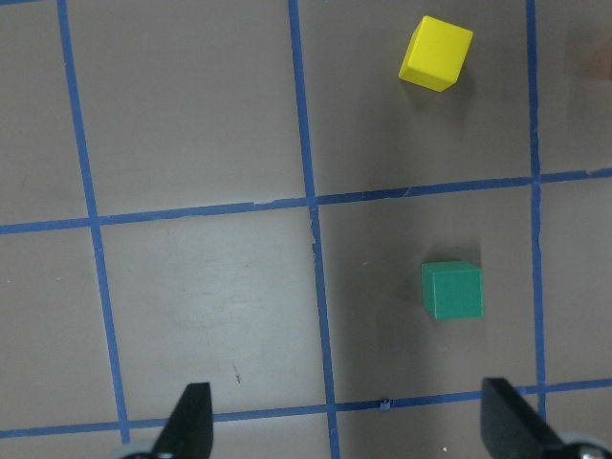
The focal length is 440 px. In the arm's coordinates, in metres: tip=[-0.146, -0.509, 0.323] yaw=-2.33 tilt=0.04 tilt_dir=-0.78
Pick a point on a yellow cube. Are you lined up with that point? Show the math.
Yellow cube: pixel (432, 64)
Spot straight below the gripper: (322, 261)
Gap right in the image ≈ 0.106 m
Gap up in the image ≈ 0.192 m
Image right, in the arm's axes = (cos(yaw), sin(yaw)) = (cos(-2.33), sin(-2.33)) = (-0.688, -0.725)
Image up, in the arm's axes = (-sin(yaw), cos(yaw)) = (0.725, -0.688)
Move = gap right · image right + gap up · image up = 0.106 · (-0.688, -0.725) + 0.192 · (0.725, -0.688) = (0.066, -0.209) m
Target = tip + move = (-0.146, -0.509) + (0.066, -0.209) = (-0.080, -0.718) m
Length of the move = √(0.066² + (-0.209)²) = 0.219 m
Lined up (within 0.02 m)? 0.219 ≥ 0.02, so no
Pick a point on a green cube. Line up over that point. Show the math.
Green cube: pixel (451, 284)
Spot straight below the gripper: (322, 261)
Gap right in the image ≈ 0.128 m
Gap up in the image ≈ -0.018 m
Image right, in the arm's axes = (cos(yaw), sin(yaw)) = (cos(-2.33), sin(-2.33)) = (-0.688, -0.725)
Image up, in the arm's axes = (-sin(yaw), cos(yaw)) = (0.725, -0.688)
Move = gap right · image right + gap up · image up = 0.128 · (-0.688, -0.725) + (-0.018) · (0.725, -0.688) = (-0.101, -0.080) m
Target = tip + move = (-0.146, -0.509) + (-0.101, -0.080) = (-0.247, -0.589) m
Length of the move = √((-0.101)² + (-0.080)²) = 0.129 m
Lined up before moving (within 0.02 m)? 0.129 ≥ 0.02, so no
